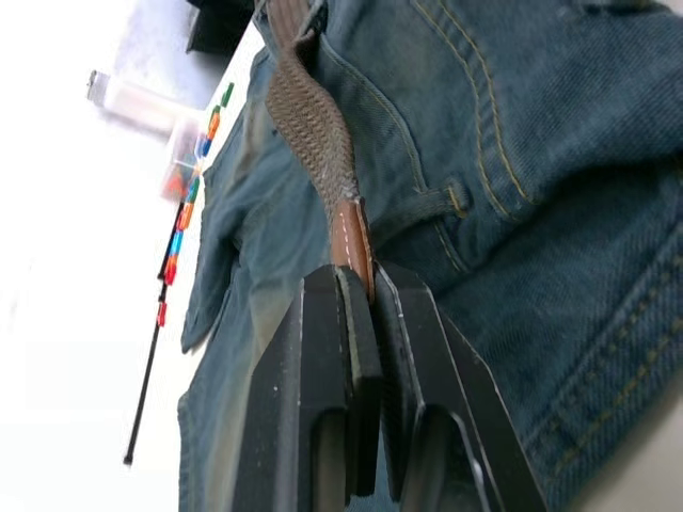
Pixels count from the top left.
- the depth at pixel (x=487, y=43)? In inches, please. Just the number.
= 5.3
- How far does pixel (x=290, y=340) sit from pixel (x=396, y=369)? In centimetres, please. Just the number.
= 1.7
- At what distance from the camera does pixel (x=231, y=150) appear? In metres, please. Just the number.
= 0.538
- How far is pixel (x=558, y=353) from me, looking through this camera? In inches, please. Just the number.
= 3.8
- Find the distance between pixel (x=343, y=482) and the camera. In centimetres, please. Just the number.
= 5.8
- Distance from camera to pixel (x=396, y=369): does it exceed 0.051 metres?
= Yes.
